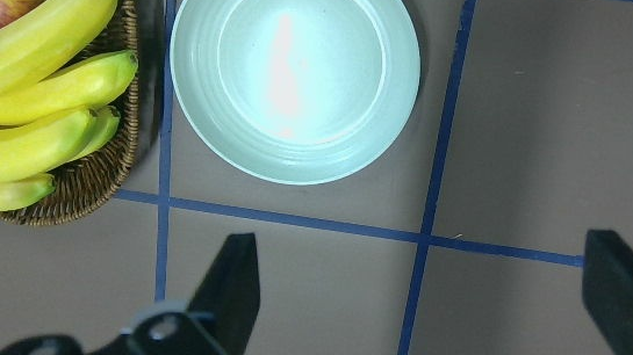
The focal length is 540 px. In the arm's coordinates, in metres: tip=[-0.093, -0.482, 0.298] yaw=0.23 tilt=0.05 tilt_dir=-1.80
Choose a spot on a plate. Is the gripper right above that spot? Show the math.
Plate: pixel (295, 58)
Where the gripper would land: (411, 72)
Error right in the picture ≈ -0.094 m
Error up in the picture ≈ 0.011 m
Picture right, in the arm's axes = (cos(yaw), sin(yaw)) = (cos(0.23), sin(0.23)) = (0.974, 0.228)
Picture up, in the arm's axes = (-sin(yaw), cos(yaw)) = (-0.228, 0.974)
Move = error right × picture right + error up × picture up = -0.094 × (0.974, 0.228) + 0.011 × (-0.228, 0.974) = (-0.094, -0.011) m
New position = tip + move = (-0.093, -0.482) + (-0.094, -0.011) = (-0.187, -0.493) m
Length of the move = √((-0.094)² + (-0.011)²) = 0.095 m
Lined up (within 0.02 m)? 0.095 ≥ 0.02, so no
